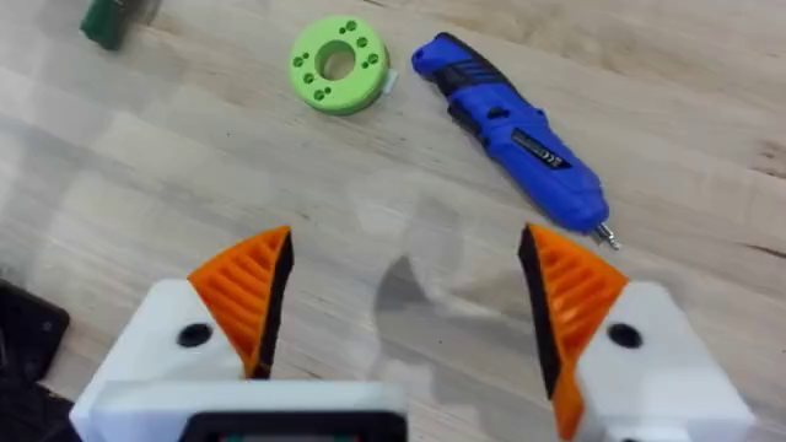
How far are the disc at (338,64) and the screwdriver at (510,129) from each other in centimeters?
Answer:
Approx. 17.6cm
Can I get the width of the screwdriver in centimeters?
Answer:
Approx. 4.9cm
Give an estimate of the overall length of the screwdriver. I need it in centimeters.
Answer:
Approx. 22.3cm
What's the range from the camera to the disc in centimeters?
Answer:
Approx. 41.8cm
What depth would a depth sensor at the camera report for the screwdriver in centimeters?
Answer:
Approx. 34.6cm
